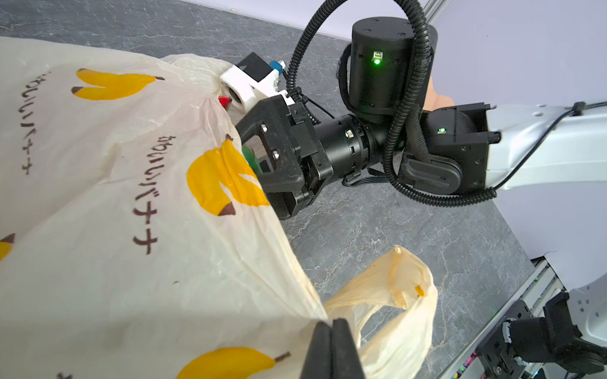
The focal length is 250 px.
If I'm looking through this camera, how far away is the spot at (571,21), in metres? Approximately 0.502 metres.
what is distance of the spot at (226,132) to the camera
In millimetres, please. Maybe 157 millimetres.
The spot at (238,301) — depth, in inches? Looks like 4.0 inches.
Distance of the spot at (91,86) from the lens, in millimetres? Close to 177 millimetres.
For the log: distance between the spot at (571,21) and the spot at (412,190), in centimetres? About 65.1 centimetres apart.
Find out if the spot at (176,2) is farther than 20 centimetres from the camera Yes.
